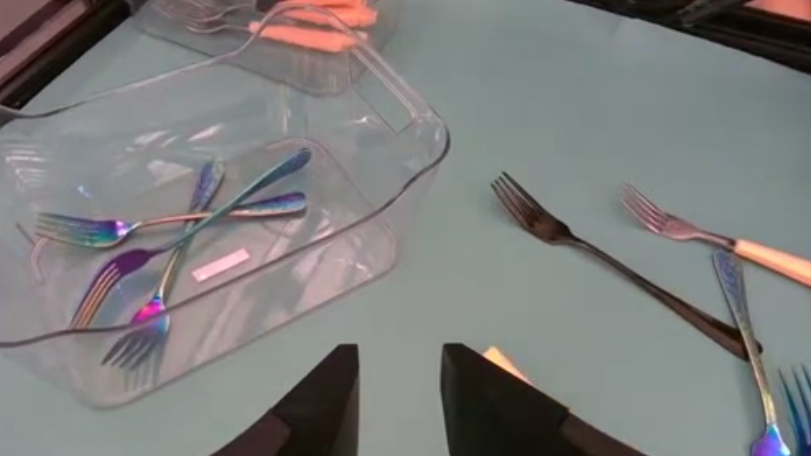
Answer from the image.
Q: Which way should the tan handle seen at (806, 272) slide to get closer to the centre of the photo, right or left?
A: left
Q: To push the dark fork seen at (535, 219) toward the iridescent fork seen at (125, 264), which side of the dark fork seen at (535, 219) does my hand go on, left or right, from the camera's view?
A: right
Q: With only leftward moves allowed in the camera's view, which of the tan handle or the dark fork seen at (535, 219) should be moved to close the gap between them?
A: the tan handle
